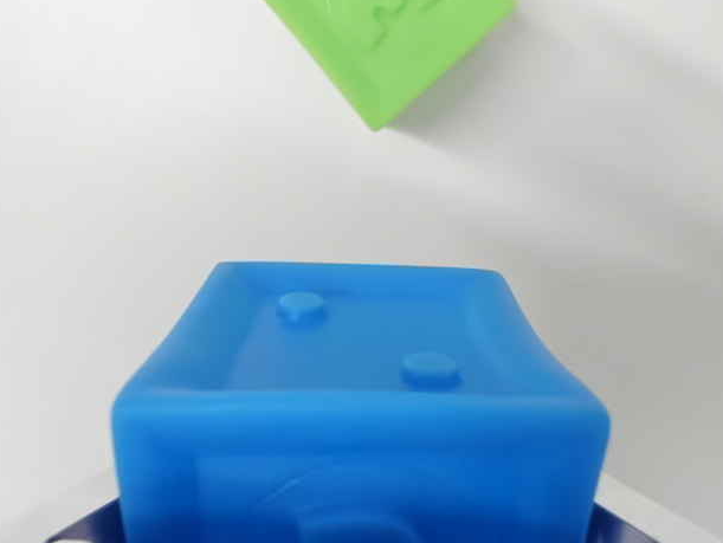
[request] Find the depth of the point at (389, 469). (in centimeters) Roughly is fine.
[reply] Approximately 7cm.
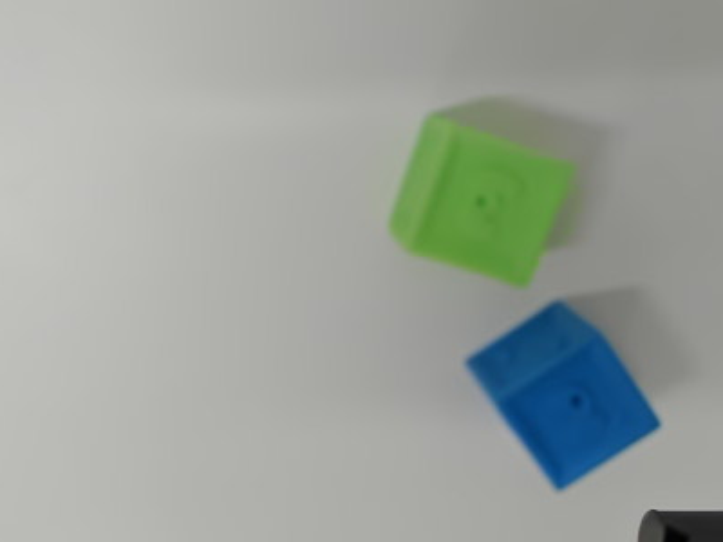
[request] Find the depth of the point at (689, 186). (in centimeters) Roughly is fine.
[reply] Approximately 44cm.
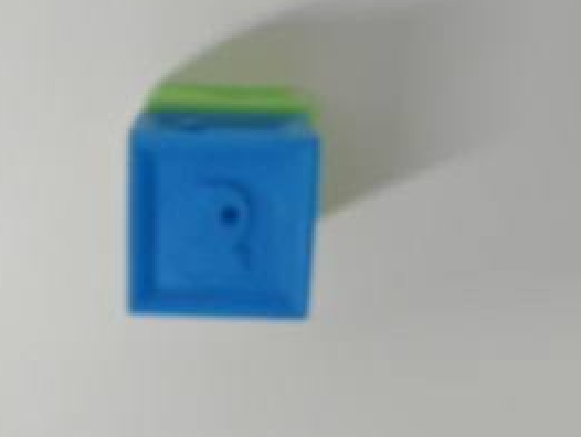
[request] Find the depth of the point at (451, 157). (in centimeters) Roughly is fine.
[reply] Approximately 43cm.
